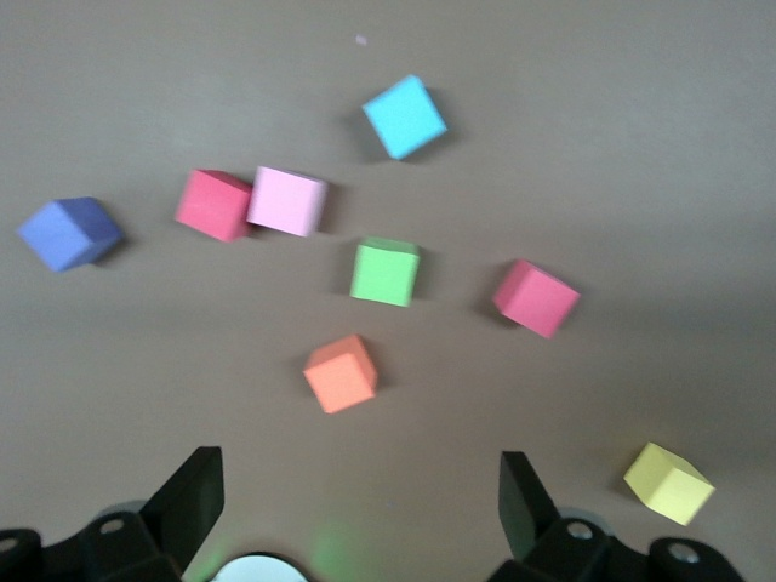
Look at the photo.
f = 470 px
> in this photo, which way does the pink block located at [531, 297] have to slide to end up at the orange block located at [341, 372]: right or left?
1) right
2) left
2
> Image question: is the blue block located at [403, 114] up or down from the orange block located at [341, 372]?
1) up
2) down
1
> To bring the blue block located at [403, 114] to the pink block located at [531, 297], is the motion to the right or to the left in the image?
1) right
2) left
1
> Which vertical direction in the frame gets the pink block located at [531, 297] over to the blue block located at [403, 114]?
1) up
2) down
1
